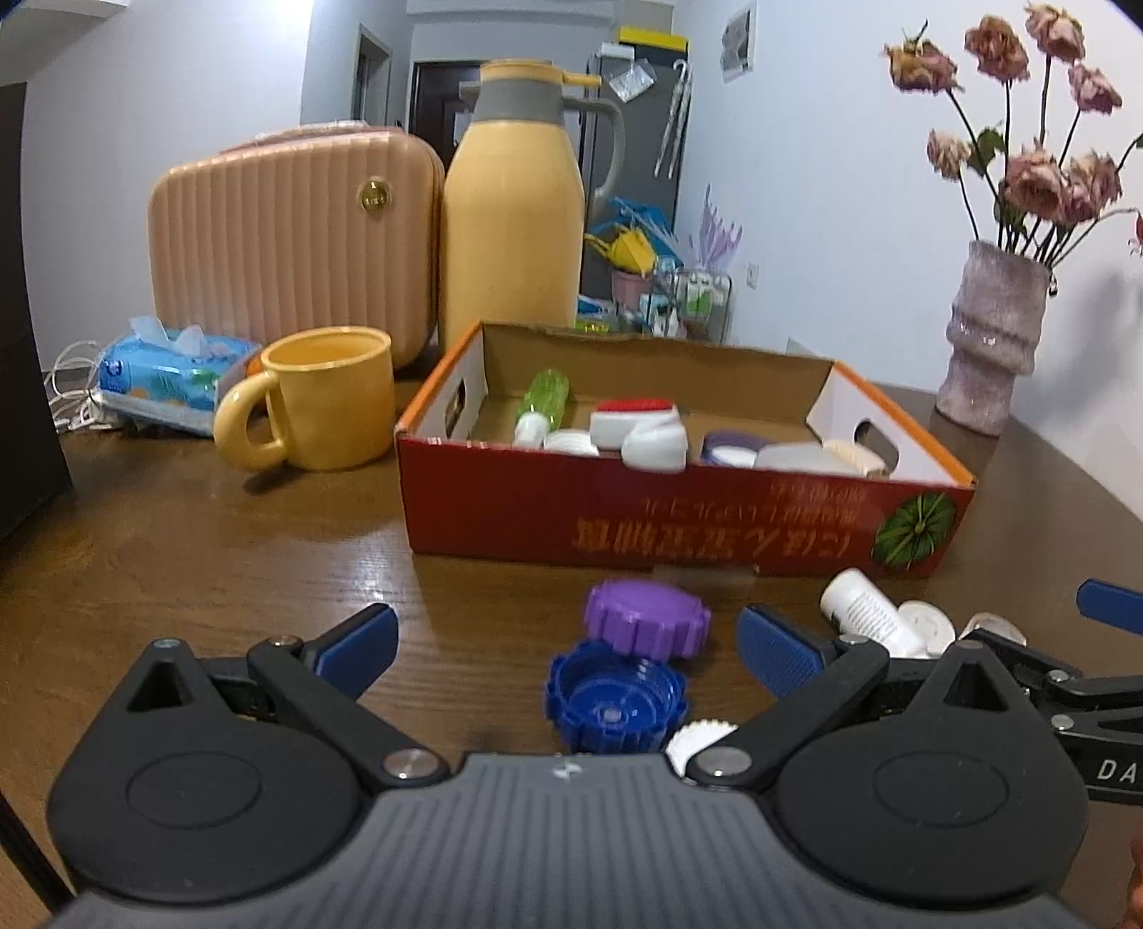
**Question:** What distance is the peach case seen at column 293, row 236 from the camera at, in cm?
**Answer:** 39.8 cm.

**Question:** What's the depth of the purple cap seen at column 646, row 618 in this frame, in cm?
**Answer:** 20.7 cm.

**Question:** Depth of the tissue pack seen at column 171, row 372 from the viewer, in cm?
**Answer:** 33.3 cm.

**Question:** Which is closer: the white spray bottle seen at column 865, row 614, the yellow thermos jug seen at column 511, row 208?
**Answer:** The white spray bottle.

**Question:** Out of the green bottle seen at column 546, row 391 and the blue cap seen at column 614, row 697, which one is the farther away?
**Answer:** The green bottle.

